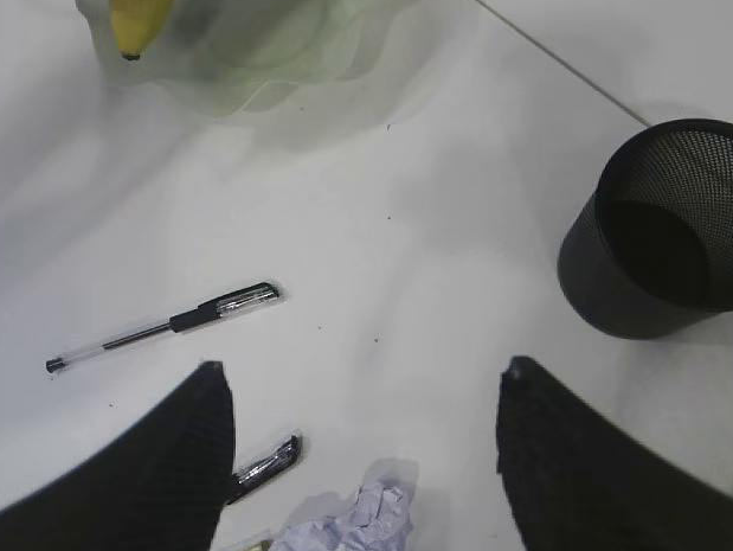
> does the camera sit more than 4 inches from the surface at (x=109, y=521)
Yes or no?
No.
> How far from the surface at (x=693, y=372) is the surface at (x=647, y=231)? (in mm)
Around 81 millimetres.
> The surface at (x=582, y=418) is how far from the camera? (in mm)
Close to 92 millimetres.
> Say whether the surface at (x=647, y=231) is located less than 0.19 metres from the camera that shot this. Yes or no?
No.
